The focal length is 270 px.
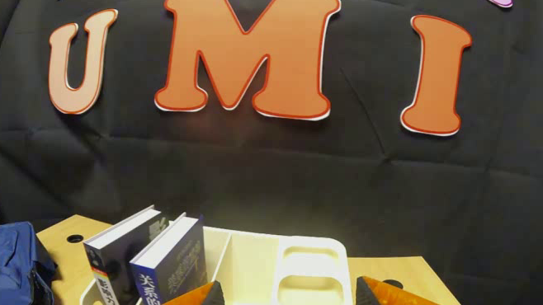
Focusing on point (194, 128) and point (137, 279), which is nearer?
point (137, 279)

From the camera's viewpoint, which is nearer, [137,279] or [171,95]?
[137,279]

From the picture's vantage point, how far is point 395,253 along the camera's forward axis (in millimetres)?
573

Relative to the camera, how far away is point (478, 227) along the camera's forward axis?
530 mm

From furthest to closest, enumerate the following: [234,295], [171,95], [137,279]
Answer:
[171,95]
[234,295]
[137,279]

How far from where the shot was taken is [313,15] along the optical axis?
44.6cm

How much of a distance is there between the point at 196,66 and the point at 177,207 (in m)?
0.371

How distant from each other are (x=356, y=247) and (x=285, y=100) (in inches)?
16.73

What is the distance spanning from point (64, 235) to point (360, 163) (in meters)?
0.834

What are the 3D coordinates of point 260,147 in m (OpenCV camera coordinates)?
(-0.022, -0.012, 0.527)

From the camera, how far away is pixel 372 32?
1.482 feet

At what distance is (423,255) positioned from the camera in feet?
1.863

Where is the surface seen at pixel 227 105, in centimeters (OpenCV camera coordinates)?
(-8.6, -10.3, 50.2)

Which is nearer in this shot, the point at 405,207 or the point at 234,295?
the point at 234,295

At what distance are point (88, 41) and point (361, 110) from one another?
66.7 cm

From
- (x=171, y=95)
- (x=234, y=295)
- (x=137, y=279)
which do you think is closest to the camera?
(x=137, y=279)

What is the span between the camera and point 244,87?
48.8 centimetres

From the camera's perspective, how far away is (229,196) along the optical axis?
57.4cm

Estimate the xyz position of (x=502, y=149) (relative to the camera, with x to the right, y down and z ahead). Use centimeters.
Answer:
(58.5, -2.0, 48.2)

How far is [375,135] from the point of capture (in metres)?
0.501

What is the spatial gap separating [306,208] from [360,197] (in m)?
0.121

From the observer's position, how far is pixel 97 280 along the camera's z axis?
239mm

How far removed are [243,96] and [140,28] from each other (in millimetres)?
305
